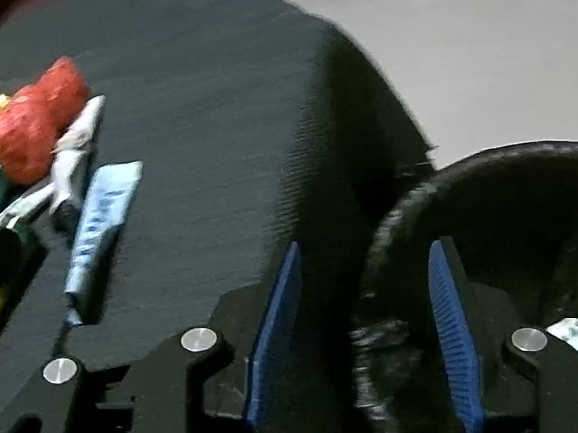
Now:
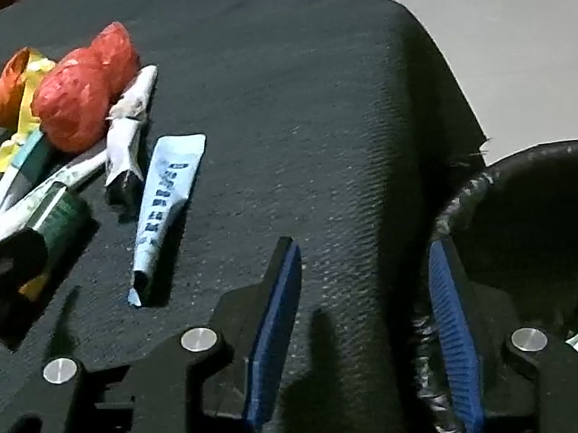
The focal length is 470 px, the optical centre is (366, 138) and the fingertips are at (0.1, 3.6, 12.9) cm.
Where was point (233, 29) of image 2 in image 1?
[174, 56]
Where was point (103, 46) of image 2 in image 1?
[50, 81]
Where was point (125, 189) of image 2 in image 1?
[66, 217]
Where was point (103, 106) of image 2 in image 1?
[50, 140]
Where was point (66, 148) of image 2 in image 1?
[20, 180]
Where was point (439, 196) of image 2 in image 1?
[381, 208]
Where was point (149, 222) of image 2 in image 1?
[83, 247]
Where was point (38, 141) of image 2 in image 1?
out of view
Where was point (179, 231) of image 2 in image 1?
[112, 254]
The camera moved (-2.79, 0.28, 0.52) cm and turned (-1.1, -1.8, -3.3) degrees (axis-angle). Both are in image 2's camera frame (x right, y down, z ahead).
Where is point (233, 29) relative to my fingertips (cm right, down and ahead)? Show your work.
In image 1: (174, 56)
Lens distortion: too large to triangulate
Depth ≈ 27.5 cm
Right of the camera ≈ -8.2 cm
Down from the camera ≈ -6.7 cm
From the fingertips = (right, down, depth) - fingertips = (-8.2, -6.7, 27.5) - (0.1, 3.6, 12.9) = (-8.3, -10.3, 14.6) cm
If I closed now, would that point be between the fingertips? no
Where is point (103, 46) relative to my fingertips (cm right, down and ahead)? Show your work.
In image 1: (50, 81)
Lens distortion: too large to triangulate
Depth ≈ 21.9 cm
Right of the camera ≈ -14.1 cm
Down from the camera ≈ -5.0 cm
From the fingertips = (right, down, depth) - fingertips = (-14.1, -5.0, 21.9) - (0.1, 3.6, 12.9) = (-14.2, -8.6, 9.0) cm
If I closed now, would that point be between the fingertips? no
